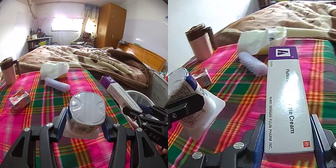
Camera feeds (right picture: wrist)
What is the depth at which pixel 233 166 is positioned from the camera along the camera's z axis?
0.06 m

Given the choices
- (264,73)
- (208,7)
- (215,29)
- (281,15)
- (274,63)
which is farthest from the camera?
(215,29)

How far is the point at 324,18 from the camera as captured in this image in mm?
695

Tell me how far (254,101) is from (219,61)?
0.846ft

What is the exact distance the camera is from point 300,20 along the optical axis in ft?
2.47

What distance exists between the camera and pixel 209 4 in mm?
1481

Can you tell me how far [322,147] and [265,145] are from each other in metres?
0.04

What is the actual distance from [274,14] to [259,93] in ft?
3.00

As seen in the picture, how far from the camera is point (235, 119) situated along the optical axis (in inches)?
9.98

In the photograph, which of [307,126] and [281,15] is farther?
[281,15]

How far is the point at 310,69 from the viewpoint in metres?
0.30

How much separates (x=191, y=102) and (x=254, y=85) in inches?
7.61

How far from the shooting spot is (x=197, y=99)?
0.13 m

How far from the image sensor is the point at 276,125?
100 mm

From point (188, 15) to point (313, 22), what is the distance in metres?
1.26

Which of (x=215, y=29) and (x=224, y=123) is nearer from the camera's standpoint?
(x=224, y=123)

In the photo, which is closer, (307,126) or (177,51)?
(307,126)

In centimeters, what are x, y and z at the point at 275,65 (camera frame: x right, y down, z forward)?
(2.4, -2.0, 14.7)

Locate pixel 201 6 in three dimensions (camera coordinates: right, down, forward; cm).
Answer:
(-63.3, -87.0, 139.8)

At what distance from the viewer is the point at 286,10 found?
111.2 centimetres

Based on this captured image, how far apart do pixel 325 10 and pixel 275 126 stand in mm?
1126

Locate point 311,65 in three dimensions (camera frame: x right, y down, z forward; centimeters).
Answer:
(13.7, -4.4, 30.6)

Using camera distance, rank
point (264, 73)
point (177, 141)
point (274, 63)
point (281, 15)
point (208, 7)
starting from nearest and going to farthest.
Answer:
point (274, 63) < point (177, 141) < point (264, 73) < point (281, 15) < point (208, 7)
